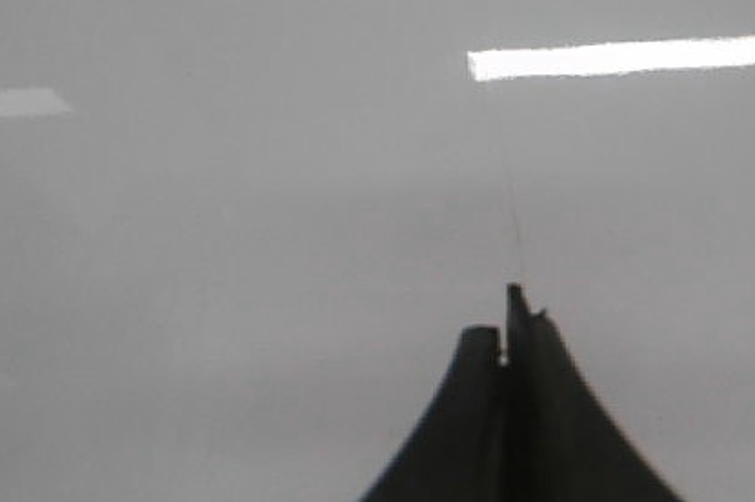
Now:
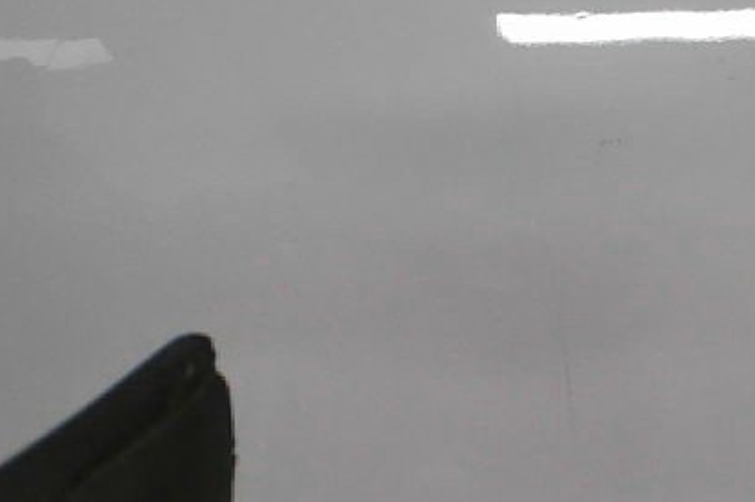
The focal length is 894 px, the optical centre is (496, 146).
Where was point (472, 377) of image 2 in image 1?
[406, 232]
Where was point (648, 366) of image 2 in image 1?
[608, 208]
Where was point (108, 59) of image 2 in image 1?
out of view
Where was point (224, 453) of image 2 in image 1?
on the gripper
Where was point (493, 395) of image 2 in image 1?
[432, 252]
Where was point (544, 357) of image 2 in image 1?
[489, 204]
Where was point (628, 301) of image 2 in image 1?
[583, 133]
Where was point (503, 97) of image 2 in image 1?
out of view
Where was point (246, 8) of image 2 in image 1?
out of view
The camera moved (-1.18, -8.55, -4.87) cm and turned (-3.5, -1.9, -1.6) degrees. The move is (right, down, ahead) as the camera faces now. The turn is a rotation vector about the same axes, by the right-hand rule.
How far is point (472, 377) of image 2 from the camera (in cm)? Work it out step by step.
Same point in image 1: (406, 232)
Lens distortion: small
With the camera's turn undone = (406, 232) rotated by (3.5, 1.9, 1.6) degrees = (435, 175)
Disparity in y = 175 - 377 = -202 px
Pixels from centre = 175 - 146 = 29 px
Depth = (focal length · move down - pixels from centre · move ahead) / disparity = (894 · (-8.55) - 29 · (-4.87)) / (-202) = (-7643.7 - (-141.23)) / (-202) = -7502.47 / (-202) = 37.1 cm
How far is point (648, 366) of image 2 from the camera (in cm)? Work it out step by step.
Same point in image 1: (608, 208)
Lens distortion: small
With the camera's turn undone = (608, 208) rotated by (3.5, 1.9, 1.6) degrees = (637, 157)
Disparity in y = 157 - 366 = -209 px
Pixels from centre = 157 - 146 = 11 px
Depth = (focal length · move down - pixels from centre · move ahead) / disparity = (894 · (-8.55) - 11 · (-4.87)) / (-209) = (-7643.7 - (-53.57)) / (-209) = -7590.13 / (-209) = 36.3 cm
